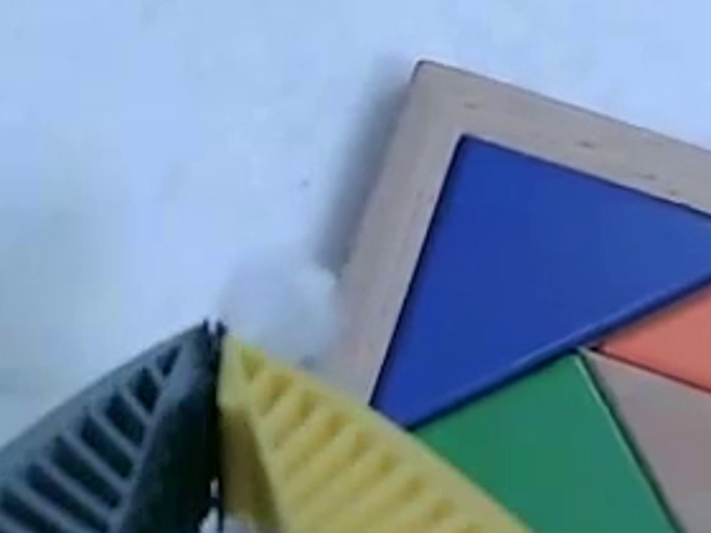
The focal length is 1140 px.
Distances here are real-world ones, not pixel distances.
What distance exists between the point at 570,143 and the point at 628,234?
16 millimetres

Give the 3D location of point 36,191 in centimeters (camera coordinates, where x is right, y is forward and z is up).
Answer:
(-4.8, 17.1, 1.1)

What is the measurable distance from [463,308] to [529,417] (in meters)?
0.017

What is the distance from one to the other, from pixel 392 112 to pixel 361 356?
39mm

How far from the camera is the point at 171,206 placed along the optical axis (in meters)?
0.172

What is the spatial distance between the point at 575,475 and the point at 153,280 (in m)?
0.066

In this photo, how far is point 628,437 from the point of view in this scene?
0.164m

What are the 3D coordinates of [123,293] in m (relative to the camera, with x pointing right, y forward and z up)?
(-0.034, 0.169, -0.004)

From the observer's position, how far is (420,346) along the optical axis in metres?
0.163

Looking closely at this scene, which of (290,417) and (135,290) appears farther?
(135,290)

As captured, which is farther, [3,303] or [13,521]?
[3,303]

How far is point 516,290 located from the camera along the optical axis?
165mm

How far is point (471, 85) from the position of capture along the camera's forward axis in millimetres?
172

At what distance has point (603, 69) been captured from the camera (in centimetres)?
18.2

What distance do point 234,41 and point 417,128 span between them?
0.033m

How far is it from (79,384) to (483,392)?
0.058 m

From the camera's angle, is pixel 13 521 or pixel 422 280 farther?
pixel 422 280

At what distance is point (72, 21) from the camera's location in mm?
178

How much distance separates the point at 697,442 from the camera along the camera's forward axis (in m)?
0.164

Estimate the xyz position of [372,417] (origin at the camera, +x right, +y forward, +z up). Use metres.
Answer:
(0.002, 0.113, -0.015)

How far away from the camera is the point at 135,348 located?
168 millimetres
